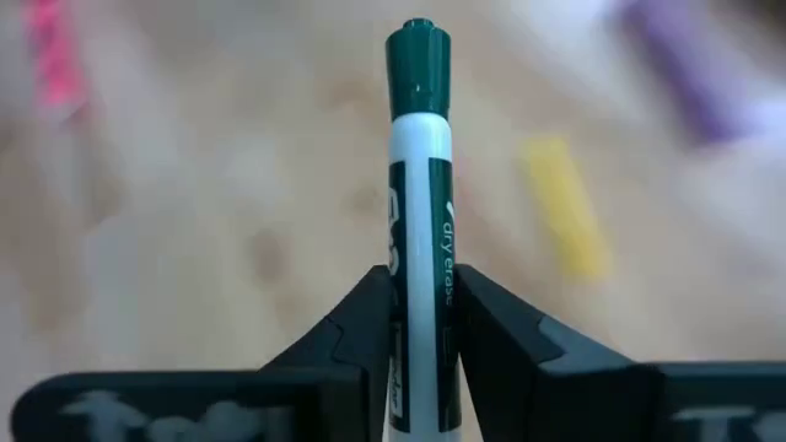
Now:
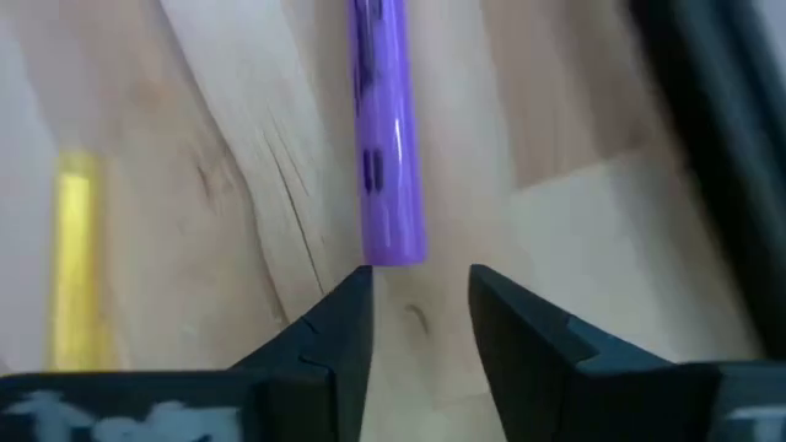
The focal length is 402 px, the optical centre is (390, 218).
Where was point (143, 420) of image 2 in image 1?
on the gripper
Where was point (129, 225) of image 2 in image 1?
[561, 160]
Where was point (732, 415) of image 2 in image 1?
on the gripper
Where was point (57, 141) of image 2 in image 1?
[504, 129]
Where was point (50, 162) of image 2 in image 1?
[504, 140]
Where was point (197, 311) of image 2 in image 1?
[619, 194]
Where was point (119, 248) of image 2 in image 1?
[560, 173]
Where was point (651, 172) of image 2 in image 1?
out of view
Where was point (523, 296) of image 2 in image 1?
on the gripper
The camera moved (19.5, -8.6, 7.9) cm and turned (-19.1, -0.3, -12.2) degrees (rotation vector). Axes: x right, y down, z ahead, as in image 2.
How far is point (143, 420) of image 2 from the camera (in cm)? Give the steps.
In image 1: it moves with the camera, so can't triangulate
Estimated depth ≈ 3.5 cm
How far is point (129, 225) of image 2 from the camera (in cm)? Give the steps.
In image 1: (561, 160)
Lens distortion: small
Without the rotation = (561, 160) rotated by (19.1, 0.3, 12.2) degrees = (604, 55)
Disparity in x = 604 - 129 = 475 px
Pixels from centre = 604 - 390 = 214 px
Depth = (focal length * move right - pixels from centre * move ahead) / disparity = (402 * 19.5 - 214 * 7.9) / 475 = (7839 - 1690.6) / 475 = 6148.4 / 475 = 12.9 cm
